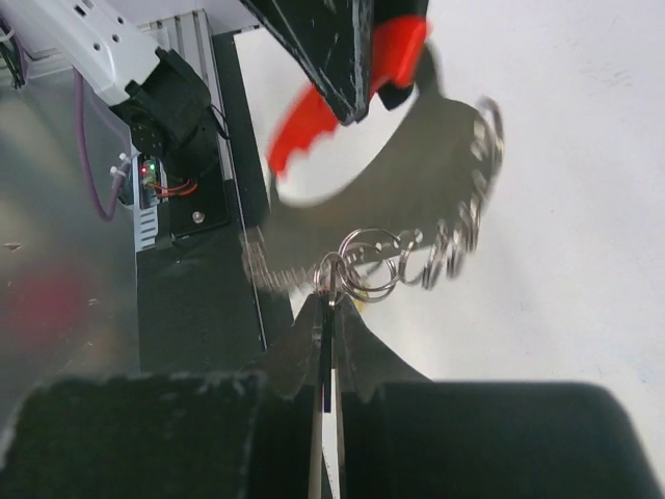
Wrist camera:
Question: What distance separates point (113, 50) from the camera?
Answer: ~35 cm

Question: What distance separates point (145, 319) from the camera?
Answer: ~43 cm

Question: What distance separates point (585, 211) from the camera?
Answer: ~44 cm

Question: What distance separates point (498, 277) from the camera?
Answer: ~42 cm

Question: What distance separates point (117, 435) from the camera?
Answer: ~3 cm

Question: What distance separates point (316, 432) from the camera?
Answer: ~5 cm

